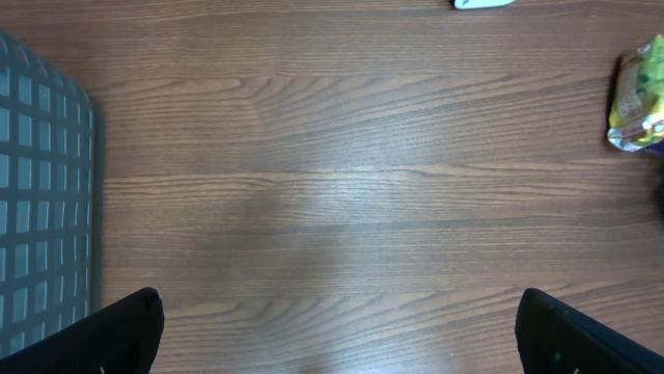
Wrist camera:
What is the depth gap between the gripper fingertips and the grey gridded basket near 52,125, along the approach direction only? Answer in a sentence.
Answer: In the gripper's forward direction, the gap from the tips to the grey gridded basket near 52,125 measures 9.9 in.
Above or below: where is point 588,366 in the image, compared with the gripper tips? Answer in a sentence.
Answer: In the image, point 588,366 is below the gripper tips.
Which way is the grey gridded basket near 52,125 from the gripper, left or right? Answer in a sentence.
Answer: In this image, the grey gridded basket near 52,125 sits on the gripper's left.
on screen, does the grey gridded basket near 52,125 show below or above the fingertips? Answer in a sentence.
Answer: In the photo, the grey gridded basket near 52,125 is above the fingertips.
